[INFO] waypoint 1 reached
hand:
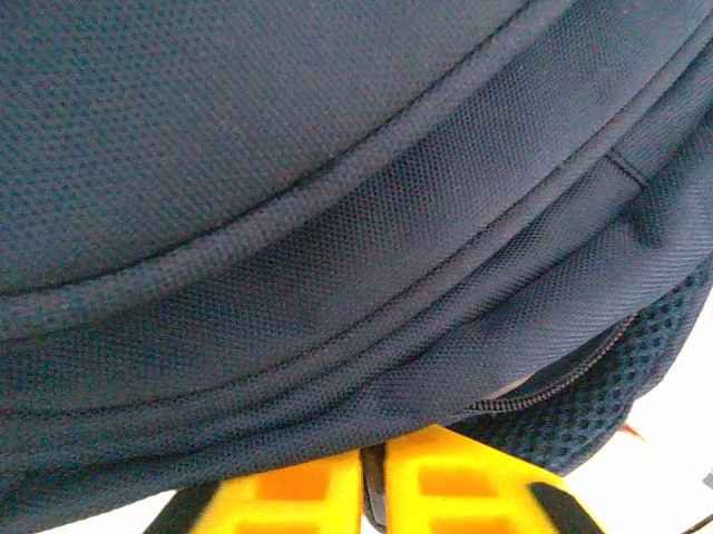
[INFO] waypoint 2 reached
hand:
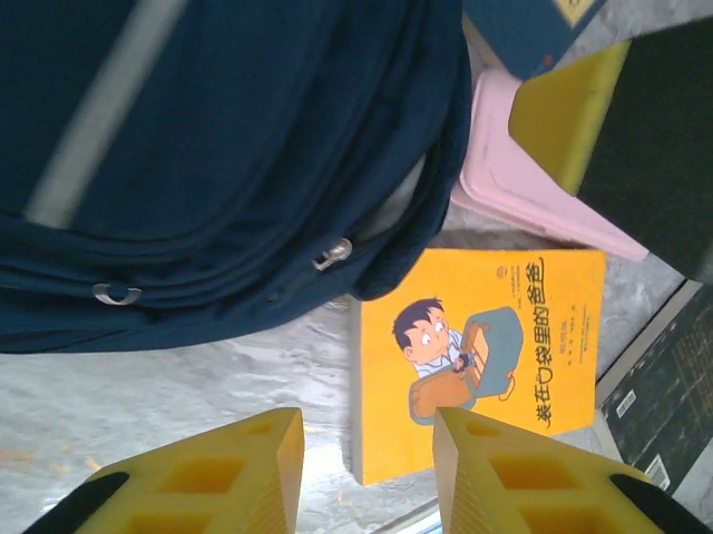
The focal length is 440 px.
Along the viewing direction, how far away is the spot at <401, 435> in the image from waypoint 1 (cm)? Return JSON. {"value_cm": 7}
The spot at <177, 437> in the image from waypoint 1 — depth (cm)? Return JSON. {"value_cm": 7}
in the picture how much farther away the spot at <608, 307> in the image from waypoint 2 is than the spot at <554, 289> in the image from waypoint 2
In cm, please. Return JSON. {"value_cm": 6}
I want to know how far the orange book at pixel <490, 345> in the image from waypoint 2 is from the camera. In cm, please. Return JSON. {"value_cm": 30}
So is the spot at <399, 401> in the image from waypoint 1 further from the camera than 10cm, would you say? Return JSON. {"value": false}
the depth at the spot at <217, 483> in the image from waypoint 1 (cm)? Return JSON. {"value_cm": 6}
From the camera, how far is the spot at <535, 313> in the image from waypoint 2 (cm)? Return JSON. {"value_cm": 32}
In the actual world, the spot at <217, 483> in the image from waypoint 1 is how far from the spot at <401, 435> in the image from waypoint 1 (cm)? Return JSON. {"value_cm": 3}
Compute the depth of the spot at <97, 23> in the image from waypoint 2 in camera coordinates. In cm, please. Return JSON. {"value_cm": 14}
